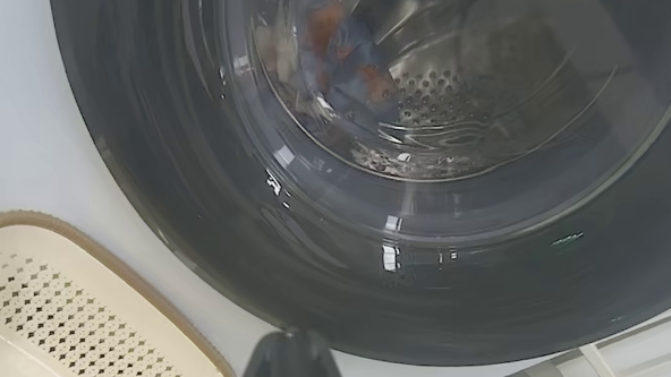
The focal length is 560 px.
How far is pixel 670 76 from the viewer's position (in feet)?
1.101

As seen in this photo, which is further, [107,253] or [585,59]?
[107,253]

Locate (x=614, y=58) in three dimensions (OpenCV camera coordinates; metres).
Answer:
(0.169, -0.078, 0.351)

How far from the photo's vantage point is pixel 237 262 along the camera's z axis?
1.302 ft

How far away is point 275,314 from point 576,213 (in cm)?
22.4

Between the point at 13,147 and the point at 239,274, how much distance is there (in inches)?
8.06

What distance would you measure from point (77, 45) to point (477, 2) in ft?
0.814

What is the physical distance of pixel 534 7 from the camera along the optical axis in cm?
35.9

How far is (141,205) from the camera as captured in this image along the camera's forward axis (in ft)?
1.261

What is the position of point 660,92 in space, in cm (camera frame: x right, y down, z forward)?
(19.2, -5.6, 34.2)

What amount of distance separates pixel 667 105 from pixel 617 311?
0.139 meters

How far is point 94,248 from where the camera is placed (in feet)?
1.478

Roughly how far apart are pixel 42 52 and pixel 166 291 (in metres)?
0.218

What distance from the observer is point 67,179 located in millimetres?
429

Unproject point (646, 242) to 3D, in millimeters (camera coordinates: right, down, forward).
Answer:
(202, 36, 366)

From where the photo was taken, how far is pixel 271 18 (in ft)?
1.221

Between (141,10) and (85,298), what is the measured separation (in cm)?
26.8

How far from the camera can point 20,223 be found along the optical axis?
409 millimetres

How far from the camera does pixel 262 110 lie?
388 mm
